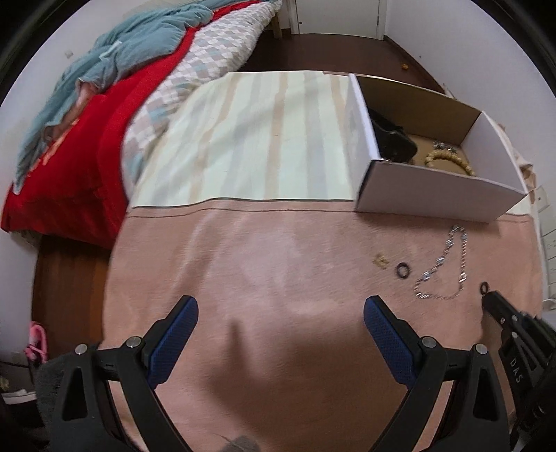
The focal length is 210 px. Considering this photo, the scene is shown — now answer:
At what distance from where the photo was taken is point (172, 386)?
136 millimetres

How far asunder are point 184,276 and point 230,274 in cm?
4.4

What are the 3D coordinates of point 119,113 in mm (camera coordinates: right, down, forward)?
(-249, -191, 219)

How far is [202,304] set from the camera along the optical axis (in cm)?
16.4

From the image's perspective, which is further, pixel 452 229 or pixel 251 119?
pixel 251 119

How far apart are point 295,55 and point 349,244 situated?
162.7 cm

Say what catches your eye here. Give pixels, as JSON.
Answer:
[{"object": "wooden bead bracelet", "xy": [448, 161]}]

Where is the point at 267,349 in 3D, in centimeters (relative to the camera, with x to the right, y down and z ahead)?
(-0.9, 8.7, 14.7)

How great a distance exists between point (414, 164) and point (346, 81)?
17.4 centimetres

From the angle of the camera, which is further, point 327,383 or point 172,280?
point 172,280

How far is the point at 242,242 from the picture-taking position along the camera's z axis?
18.0cm

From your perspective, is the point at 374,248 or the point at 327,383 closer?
the point at 327,383

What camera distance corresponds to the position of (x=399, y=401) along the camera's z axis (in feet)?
0.38

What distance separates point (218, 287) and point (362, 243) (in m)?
0.12

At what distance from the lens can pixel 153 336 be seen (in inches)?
2.81

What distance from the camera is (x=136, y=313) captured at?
0.16 m

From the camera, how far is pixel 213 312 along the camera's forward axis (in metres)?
0.16

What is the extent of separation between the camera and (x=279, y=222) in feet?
0.60
